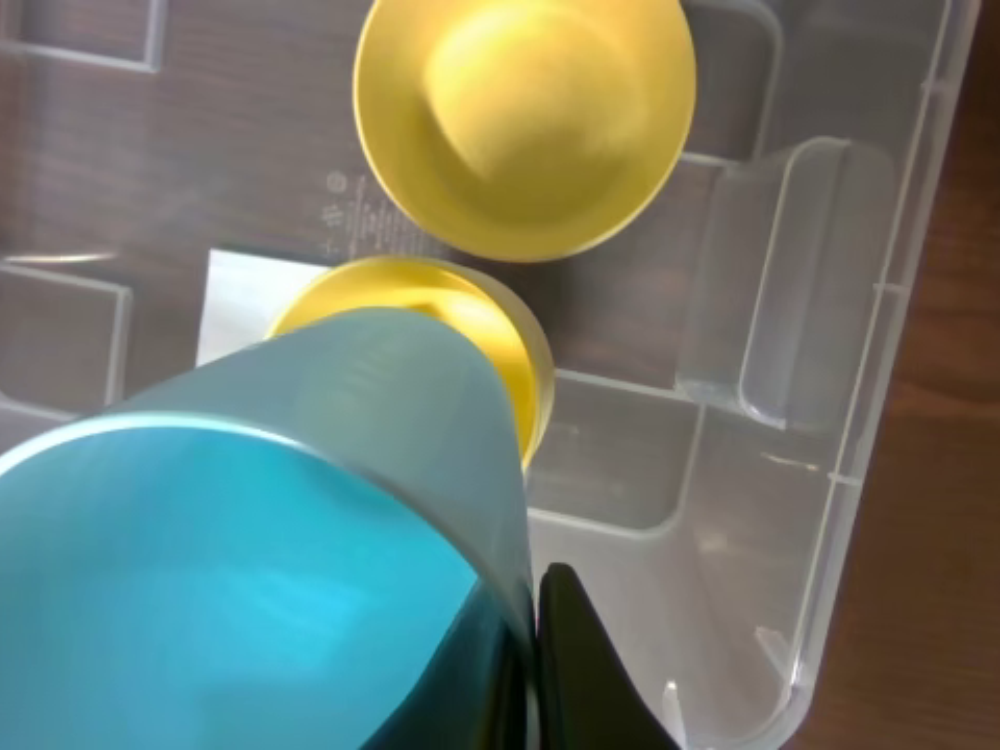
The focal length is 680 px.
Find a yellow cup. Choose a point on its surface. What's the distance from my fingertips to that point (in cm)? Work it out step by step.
Where the fingertips would meet: at (519, 620), depth ≈ 9.5 cm
Yellow cup: at (523, 94), depth ≈ 26.6 cm
Ahead = object depth - fingertip depth = 26.6 - 9.5 = 17.1 cm
Right of the fingertips ≈ 0.1 cm
Down from the fingertips ≈ -14.4 cm
Distance = √(ahead² + right² + down²) = √(17.1² + 0.1² + (-14.4)²) = 22.4 cm
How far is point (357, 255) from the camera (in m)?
0.31
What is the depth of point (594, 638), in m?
0.07
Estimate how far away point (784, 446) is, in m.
0.21
